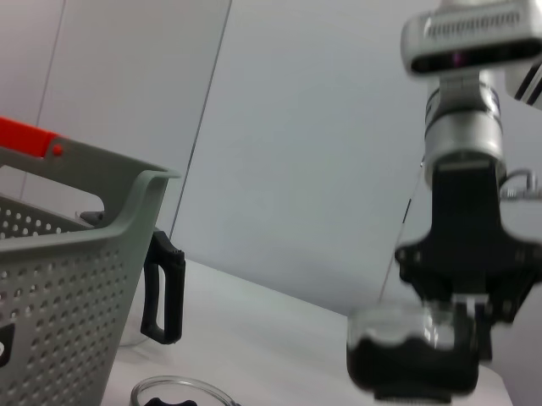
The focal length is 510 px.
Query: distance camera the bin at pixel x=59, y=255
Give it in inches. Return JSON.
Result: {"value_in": 10.3}
